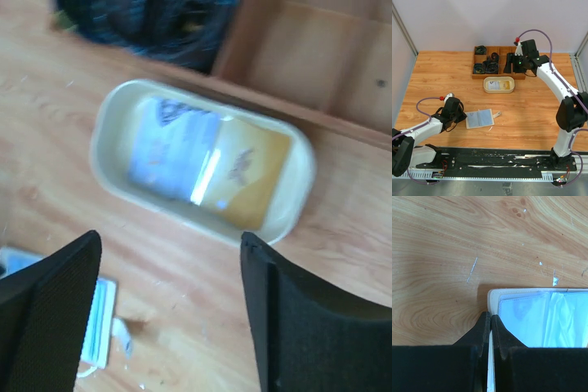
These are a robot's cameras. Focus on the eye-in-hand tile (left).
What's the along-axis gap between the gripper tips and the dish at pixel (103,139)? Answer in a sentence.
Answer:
Moving straight along its axis, the tool tip reaches the level of the dish at pixel (103,139) after 17.1 centimeters.
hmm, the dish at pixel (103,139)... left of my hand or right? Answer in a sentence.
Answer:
The lateral correction needed for the dish at pixel (103,139) is to the left.
